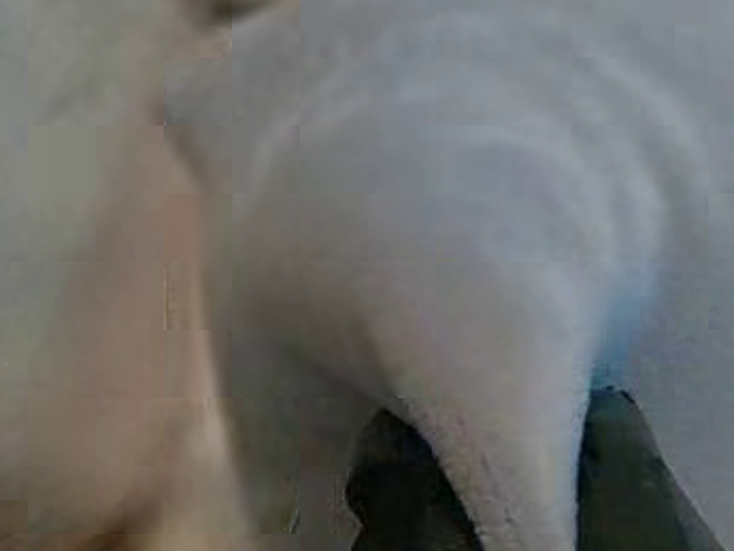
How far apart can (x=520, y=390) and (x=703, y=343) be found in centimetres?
4.7

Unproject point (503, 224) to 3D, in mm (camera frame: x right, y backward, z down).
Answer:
(12, -79, -4)

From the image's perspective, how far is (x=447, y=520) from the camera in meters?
0.064

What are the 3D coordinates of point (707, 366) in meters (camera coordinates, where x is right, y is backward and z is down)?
(0.041, -0.102, 0.011)

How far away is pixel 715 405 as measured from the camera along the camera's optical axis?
0.100 metres

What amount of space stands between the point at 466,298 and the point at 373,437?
14mm

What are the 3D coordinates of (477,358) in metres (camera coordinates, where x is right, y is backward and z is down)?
(0.009, -0.067, 0.007)

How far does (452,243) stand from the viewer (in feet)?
0.249

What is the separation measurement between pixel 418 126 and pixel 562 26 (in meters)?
0.042

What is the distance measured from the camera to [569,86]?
0.374 ft

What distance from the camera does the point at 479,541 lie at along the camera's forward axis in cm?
6.2

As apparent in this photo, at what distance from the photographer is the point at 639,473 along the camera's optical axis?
0.066m

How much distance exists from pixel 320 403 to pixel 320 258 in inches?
0.83

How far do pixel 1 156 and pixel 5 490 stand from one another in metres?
0.182

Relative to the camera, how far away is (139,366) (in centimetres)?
50.9

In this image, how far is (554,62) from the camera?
0.118 meters

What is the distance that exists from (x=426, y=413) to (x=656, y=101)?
6.9 centimetres

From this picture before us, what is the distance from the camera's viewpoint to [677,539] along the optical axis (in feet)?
0.200
